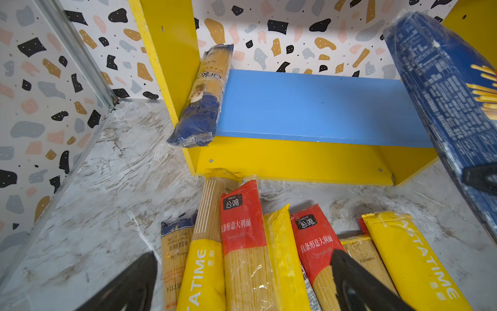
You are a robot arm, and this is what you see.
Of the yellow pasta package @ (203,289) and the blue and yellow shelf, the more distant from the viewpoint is the blue and yellow shelf.
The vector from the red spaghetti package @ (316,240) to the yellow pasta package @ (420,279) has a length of 156 mm.
